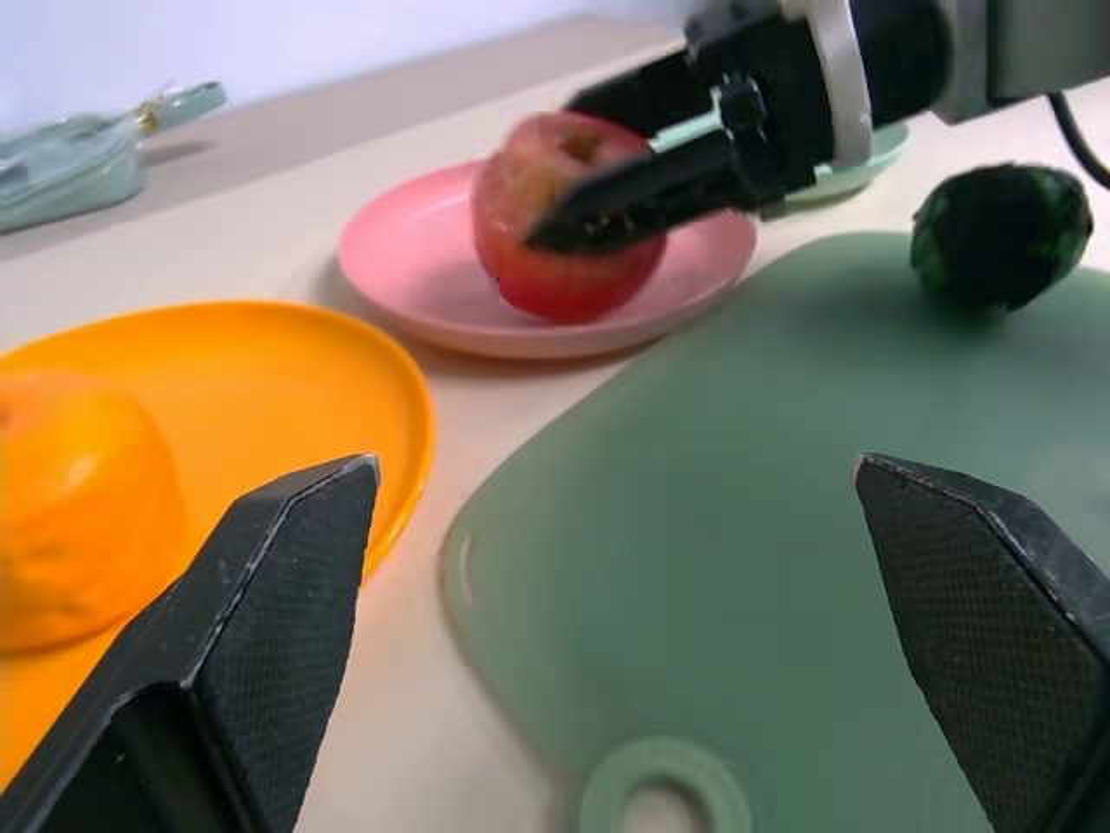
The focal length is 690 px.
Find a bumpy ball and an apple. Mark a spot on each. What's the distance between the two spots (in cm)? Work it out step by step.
Bumpy ball: at (989, 233), depth ≈ 25.5 cm
Apple: at (576, 285), depth ≈ 25.8 cm
Difference across the image ≈ 15.7 cm
Depth difference = 25.8 - 25.5 = 0.3 cm
Straight-line distance = √(difference across the image² + depth difference²) = √(15.7² + 0.3²) = 15.7 cm
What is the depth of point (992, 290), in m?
0.266
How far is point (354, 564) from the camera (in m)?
0.091
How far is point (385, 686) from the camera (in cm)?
17.5
